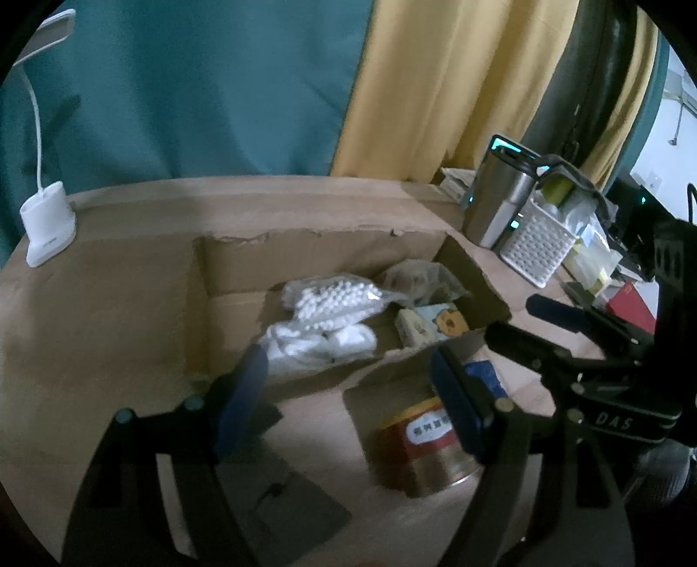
- the spot at column 322, row 151 or the spot at column 323, row 264 in front: spot at column 323, row 264
- the spot at column 311, row 310 camera range (centimetres): 18.6
- depth of the spot at column 569, row 189 (centimetres): 28.3
